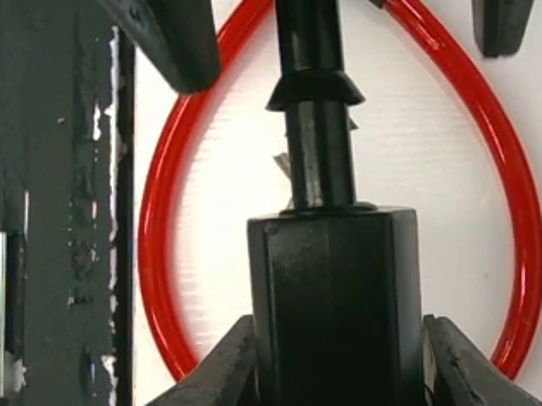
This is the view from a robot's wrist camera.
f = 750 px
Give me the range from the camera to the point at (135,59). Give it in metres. Approx. 0.341 m
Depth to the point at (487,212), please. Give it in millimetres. Approx. 309 mm
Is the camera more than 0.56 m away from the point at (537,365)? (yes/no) No
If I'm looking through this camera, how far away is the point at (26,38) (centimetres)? Approx. 34.5 cm
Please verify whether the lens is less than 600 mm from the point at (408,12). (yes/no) Yes
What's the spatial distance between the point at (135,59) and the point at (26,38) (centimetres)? Approx. 4.8 cm
